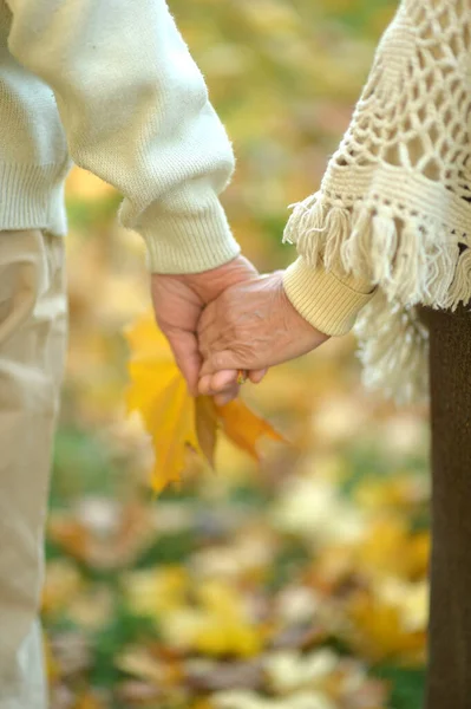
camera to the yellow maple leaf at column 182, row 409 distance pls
5.1 feet
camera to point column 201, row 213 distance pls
4.7 feet
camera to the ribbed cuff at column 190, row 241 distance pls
4.7 feet
